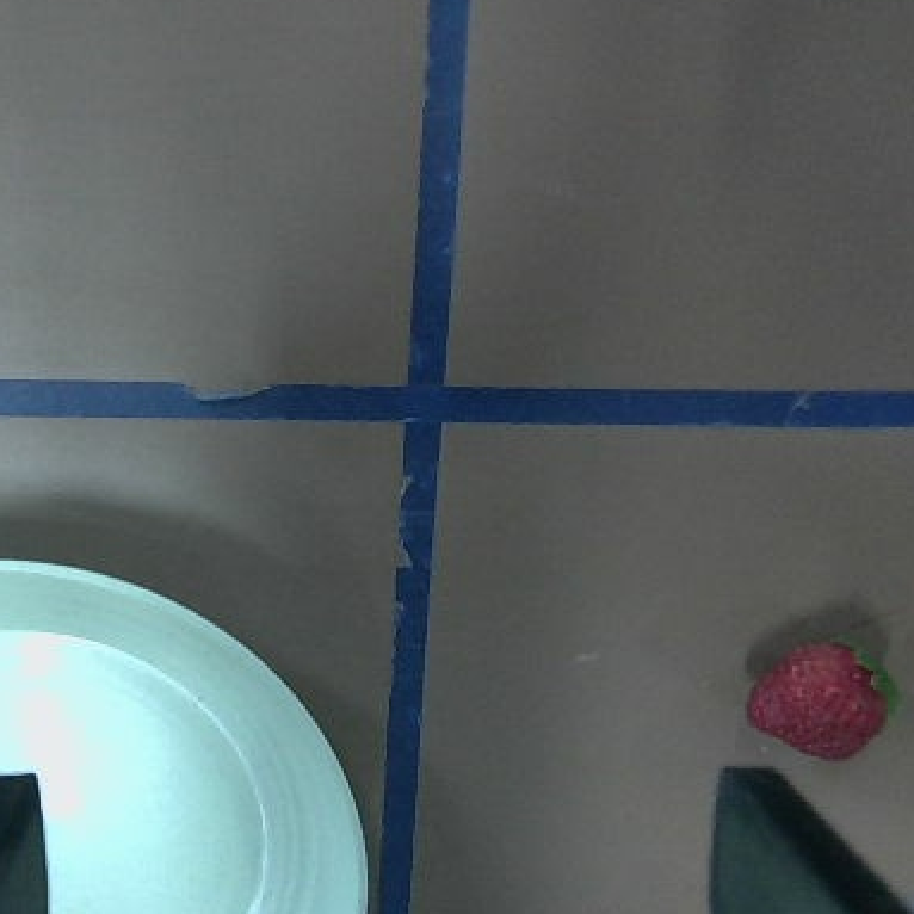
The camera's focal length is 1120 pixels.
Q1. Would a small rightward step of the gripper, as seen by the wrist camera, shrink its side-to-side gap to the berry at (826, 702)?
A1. yes

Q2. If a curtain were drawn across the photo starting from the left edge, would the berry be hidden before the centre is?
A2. no

